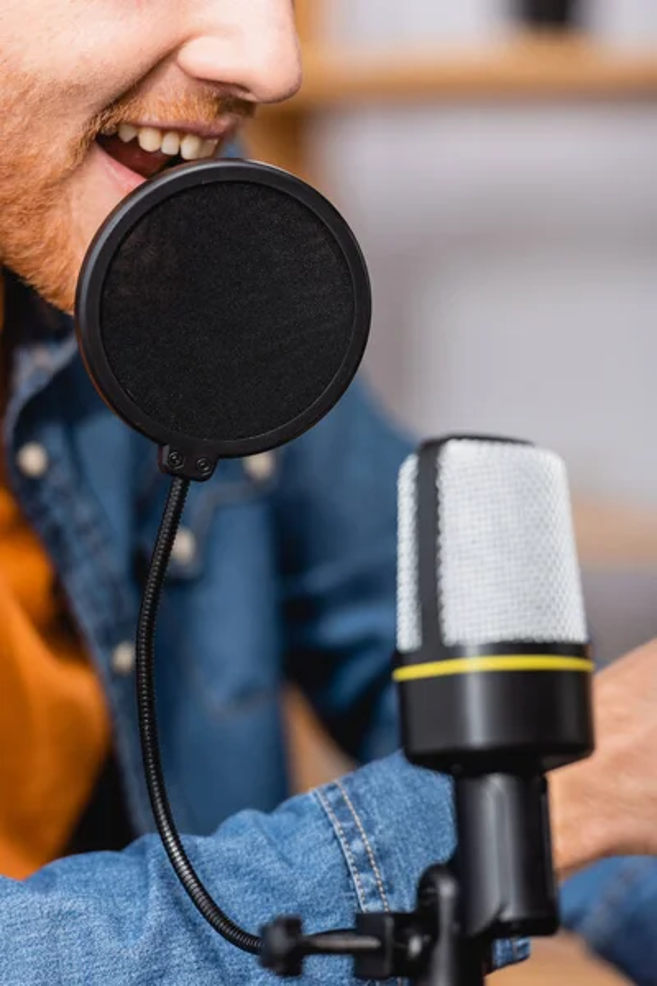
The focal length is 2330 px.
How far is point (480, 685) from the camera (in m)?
0.71
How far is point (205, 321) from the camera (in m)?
0.79
